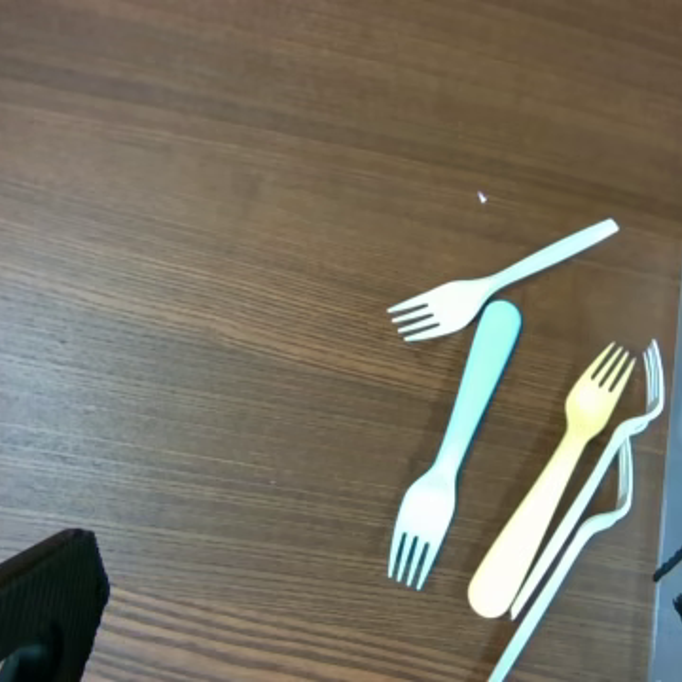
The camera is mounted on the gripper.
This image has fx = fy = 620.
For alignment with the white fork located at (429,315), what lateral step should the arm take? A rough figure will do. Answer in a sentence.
The lateral offset of the white fork located at (429,315) from the gripper fingertips is 2 centimeters to the right.
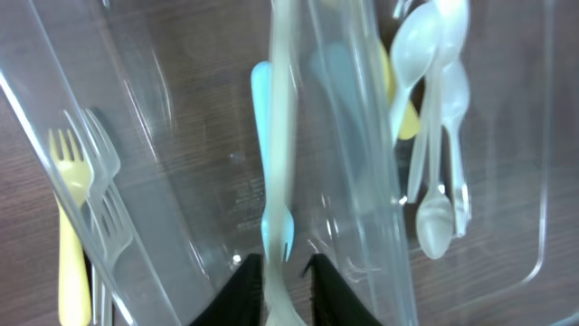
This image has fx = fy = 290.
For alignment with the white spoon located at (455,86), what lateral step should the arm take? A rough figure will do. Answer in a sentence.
The lateral offset of the white spoon located at (455,86) from the gripper fingertips is 13 centimeters to the right.
